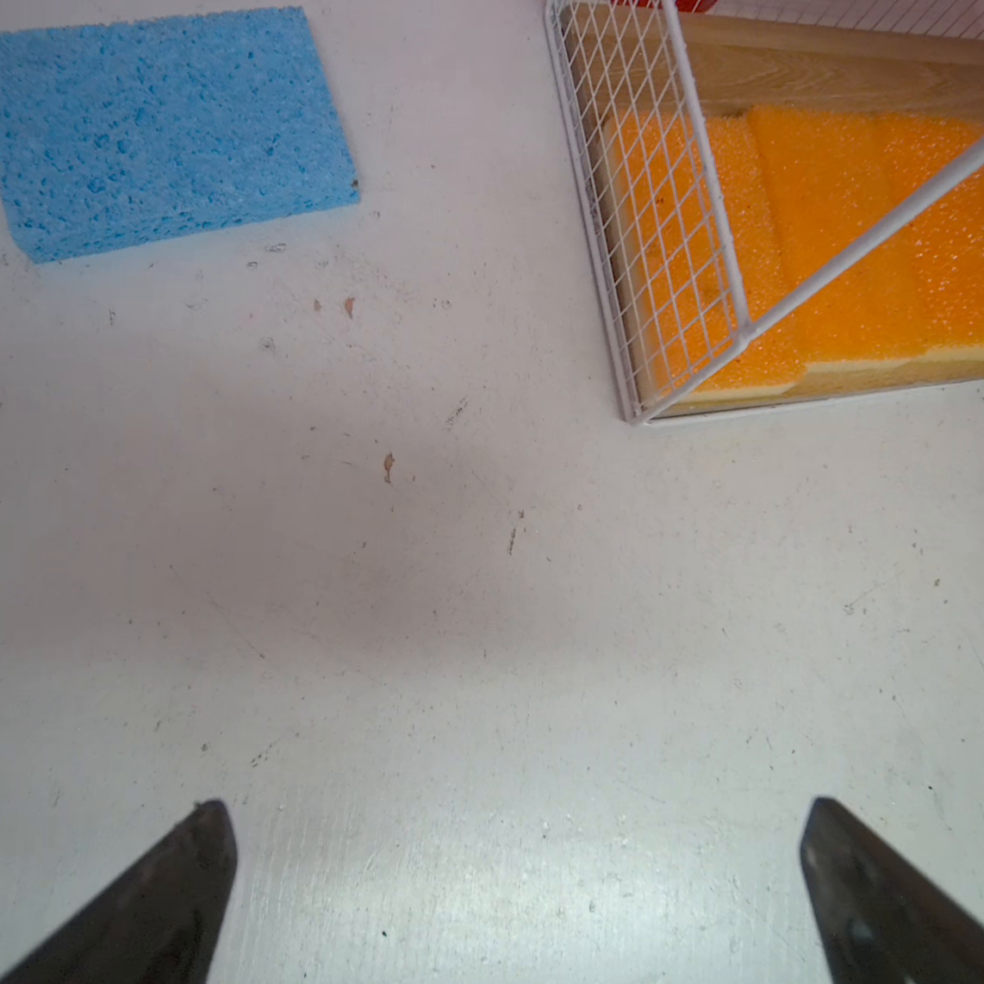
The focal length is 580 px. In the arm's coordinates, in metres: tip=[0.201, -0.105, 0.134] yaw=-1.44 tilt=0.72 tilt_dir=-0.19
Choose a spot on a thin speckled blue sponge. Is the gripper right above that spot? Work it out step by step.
Thin speckled blue sponge: at (163, 127)
Going straight down, the gripper lands at: (419, 729)
Offset right in the image ≈ -0.104 m
Offset up in the image ≈ 0.206 m
Image right, in the arm's axes = (cos(yaw), sin(yaw)) = (cos(-1.44), sin(-1.44)) = (0.130, -0.991)
Image up, in the arm's axes = (-sin(yaw), cos(yaw)) = (0.991, 0.130)
Move = offset right * image right + offset up * image up = -0.104 * (0.130, -0.991) + 0.206 * (0.991, 0.130) = (0.191, 0.130) m
Goal = tip + move = (0.201, -0.105) + (0.191, 0.130) = (0.392, 0.025) m
Distance to move = sqrt(0.191^2 + 0.130^2) = 0.231 m
Lined up (within 0.02 m)? 0.231 >= 0.02, so no
